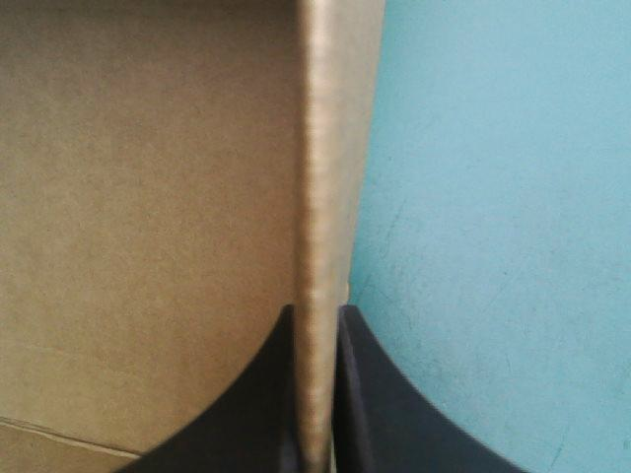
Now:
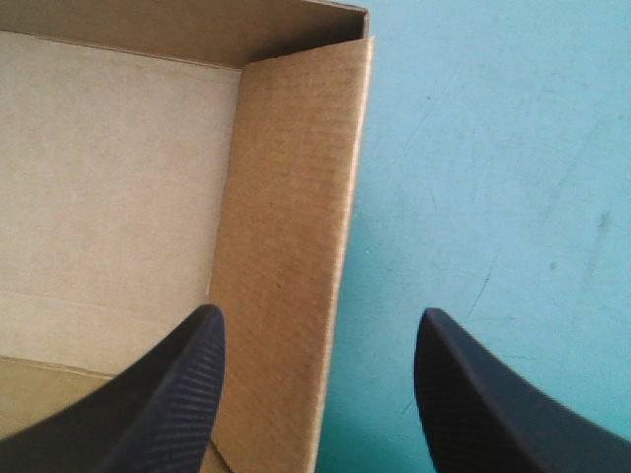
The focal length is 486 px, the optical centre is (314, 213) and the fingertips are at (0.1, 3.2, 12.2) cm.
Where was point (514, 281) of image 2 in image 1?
[586, 454]
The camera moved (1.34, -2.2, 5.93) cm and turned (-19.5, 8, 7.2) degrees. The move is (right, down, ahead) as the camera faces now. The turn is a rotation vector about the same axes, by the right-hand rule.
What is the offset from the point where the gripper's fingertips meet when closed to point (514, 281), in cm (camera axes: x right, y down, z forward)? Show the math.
In image 1: (586, 454)
Lens distortion: small
With the camera's turn undone = (586, 454) rotated by (19.5, -8, -7.2) degrees = (498, 237)
Disparity in y = 237 − 281 = -44 px
Pixels from centre = 237 − 213 = 24 px
Depth = (focal length × move down − pixels from centre × move ahead) / disparity = (486 × (-2.2) − 24 × 5.93) / (-44) = (-1069.2 − 142.32) / (-44) = -1211.52 / (-44) = 27.5 cm
Right of the camera = (x − centre x) × depth / focal length = (514 − 314) × 27.5 / 486 = 11.3 cm
Down from the camera = (y − centre y) × depth / focal length = (281 − 213) × 27.5 / 486 = 3.8 cm
Offset = (right, down, depth) − fingertips = (11.3, 3.8, 27.5) − (0.1, 3.2, 12.2) = (11.2, 0.6, 15.3) cm
If I closed now, would that point be between the fingertips? no
